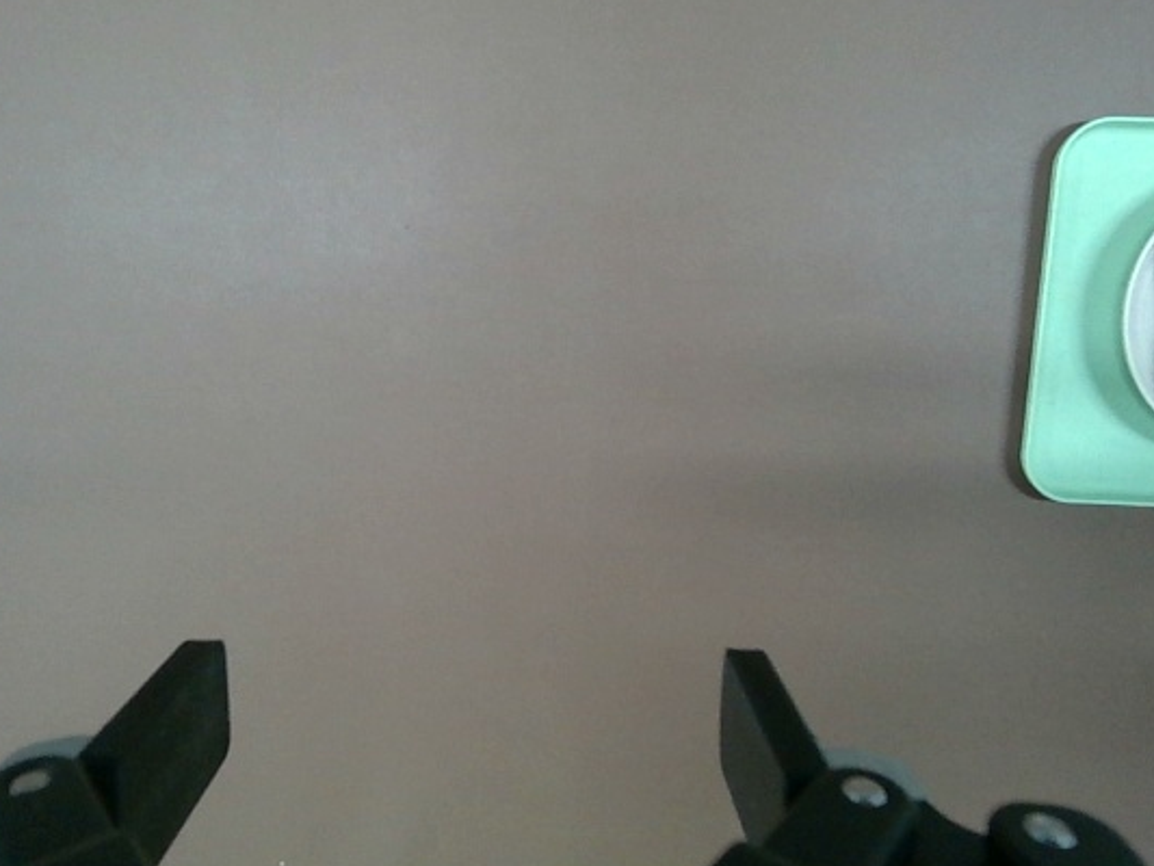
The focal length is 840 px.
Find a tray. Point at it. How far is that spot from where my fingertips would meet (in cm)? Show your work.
Where the fingertips would meet: pixel (475, 696), depth ~ 16.4 cm
Tray: pixel (1096, 447), depth ~ 59.0 cm
Ahead = object depth - fingertip depth = 59.0 - 16.4 = 42.6 cm
Right of the fingertips ~ 41.3 cm
Down from the fingertips ~ -1.4 cm
Total distance = sqrt(ahead**2 + right**2 + down**2) = sqrt(42.6**2 + 41.3**2 + (-1.4)**2) = 59.3 cm
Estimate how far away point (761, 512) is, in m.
0.611
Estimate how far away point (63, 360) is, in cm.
62.3
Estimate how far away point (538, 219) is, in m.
0.595
